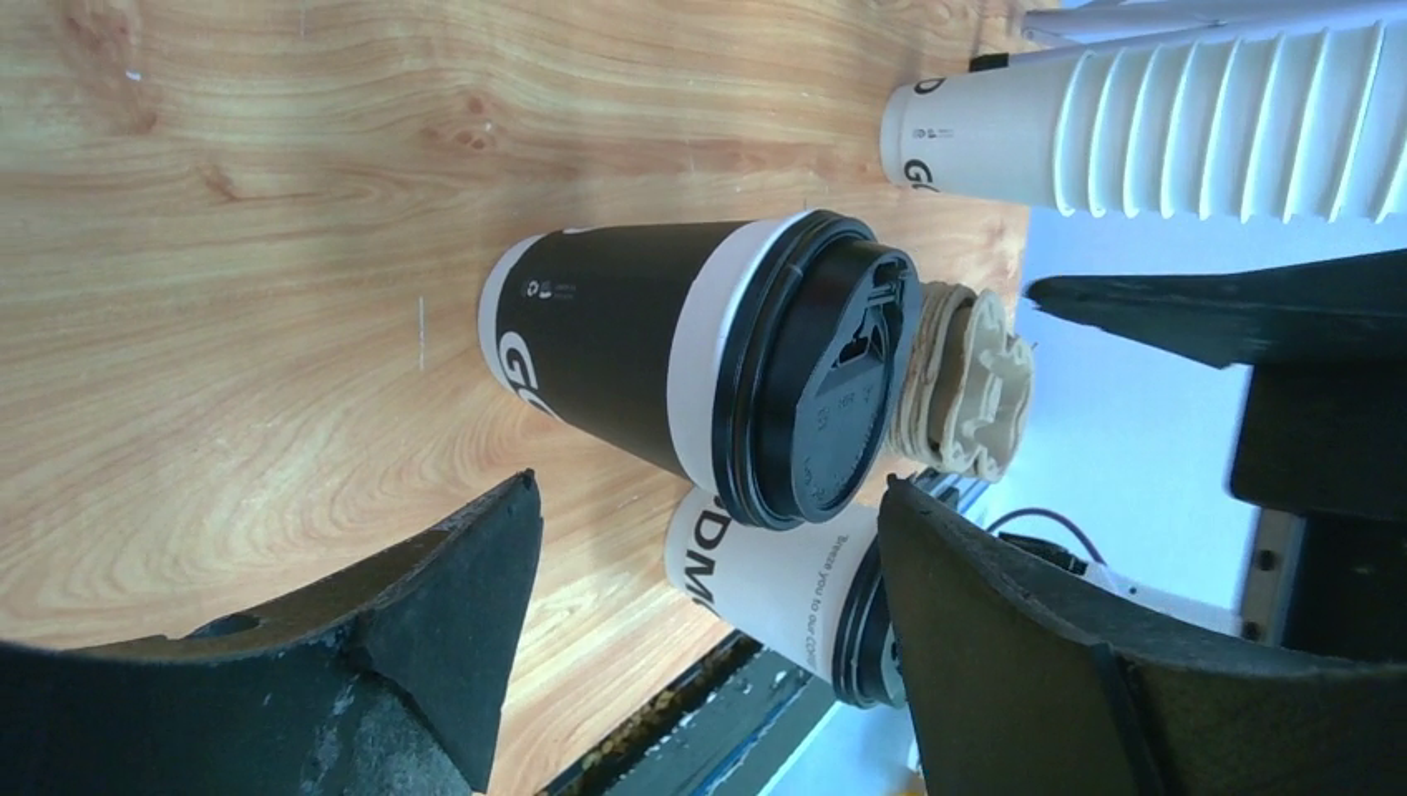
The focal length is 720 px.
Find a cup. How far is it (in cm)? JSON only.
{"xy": [705, 339], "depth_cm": 17.0}
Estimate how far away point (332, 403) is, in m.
0.206
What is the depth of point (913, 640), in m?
0.122
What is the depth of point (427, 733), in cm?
8.9
